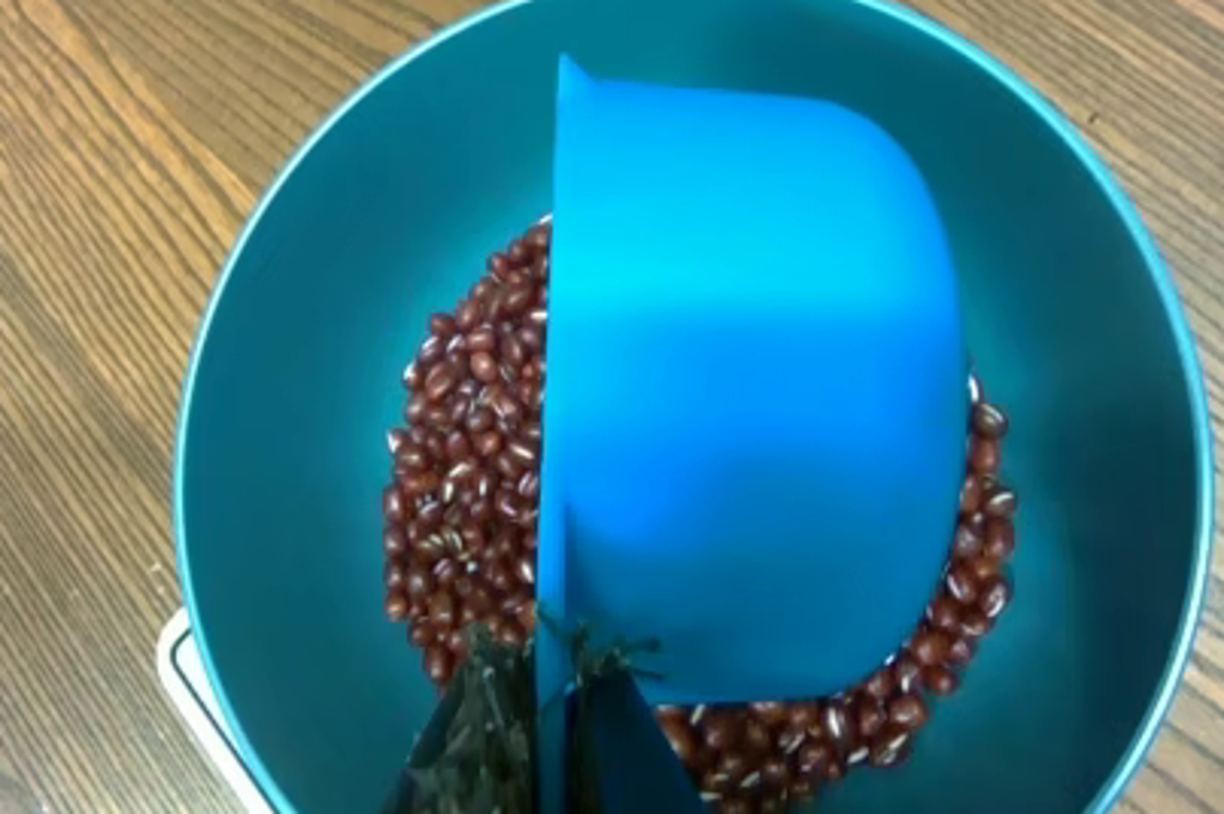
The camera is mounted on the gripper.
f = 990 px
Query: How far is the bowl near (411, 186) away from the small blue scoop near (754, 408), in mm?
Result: About 127 millimetres, straight-line.
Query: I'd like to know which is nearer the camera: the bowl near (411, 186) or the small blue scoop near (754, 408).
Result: That would be the small blue scoop.
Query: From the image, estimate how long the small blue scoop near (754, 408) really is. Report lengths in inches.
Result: 2.8 inches end to end.
